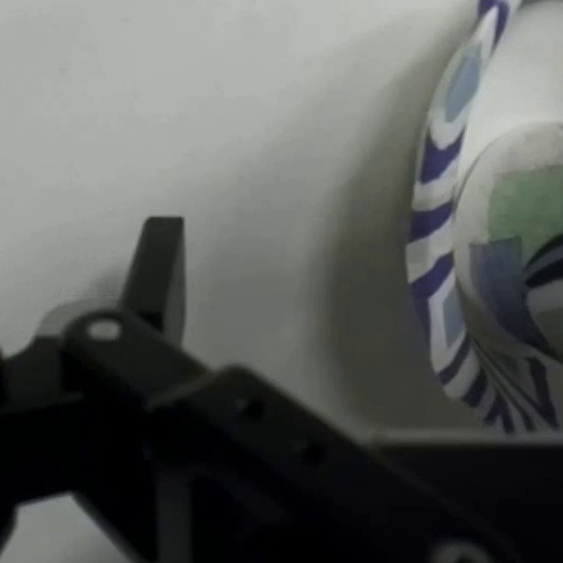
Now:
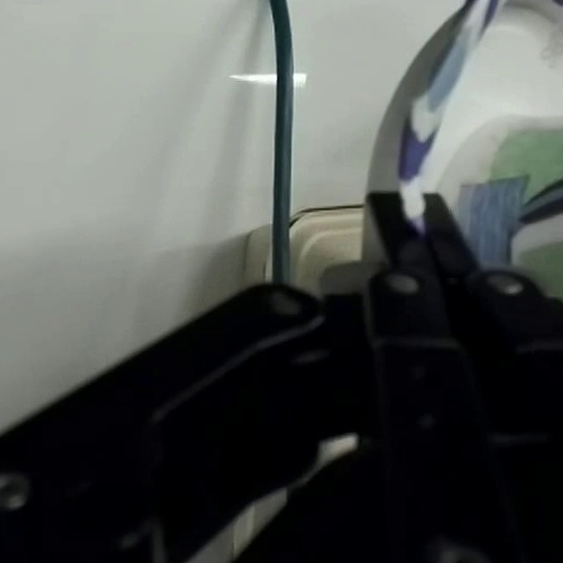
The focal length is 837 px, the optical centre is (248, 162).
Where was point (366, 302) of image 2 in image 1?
on the gripper
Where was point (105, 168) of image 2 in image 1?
out of view
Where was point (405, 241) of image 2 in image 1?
on the gripper
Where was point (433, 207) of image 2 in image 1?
on the gripper
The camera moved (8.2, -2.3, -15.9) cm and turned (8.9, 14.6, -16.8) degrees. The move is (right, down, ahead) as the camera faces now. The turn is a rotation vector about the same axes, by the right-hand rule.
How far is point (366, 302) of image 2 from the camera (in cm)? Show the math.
In image 1: it moves with the camera, so can't triangulate
Depth ≈ 12.4 cm
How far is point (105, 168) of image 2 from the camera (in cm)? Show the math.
In image 1: out of view, so can't triangulate
Depth ≈ 38.7 cm
